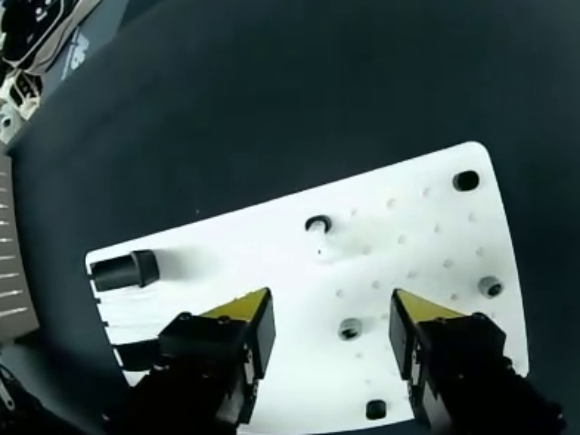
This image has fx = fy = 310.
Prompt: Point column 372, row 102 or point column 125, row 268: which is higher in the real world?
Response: point column 125, row 268

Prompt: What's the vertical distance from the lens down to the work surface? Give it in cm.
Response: 17.3

